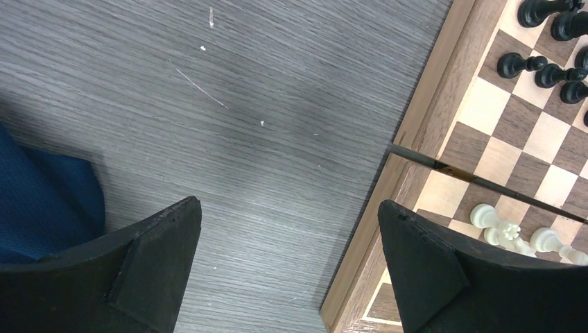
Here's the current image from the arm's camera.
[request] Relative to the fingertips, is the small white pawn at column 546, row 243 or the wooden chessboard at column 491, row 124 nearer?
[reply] wooden chessboard
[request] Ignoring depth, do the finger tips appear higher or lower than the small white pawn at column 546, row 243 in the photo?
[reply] higher
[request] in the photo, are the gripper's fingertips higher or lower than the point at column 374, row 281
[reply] higher
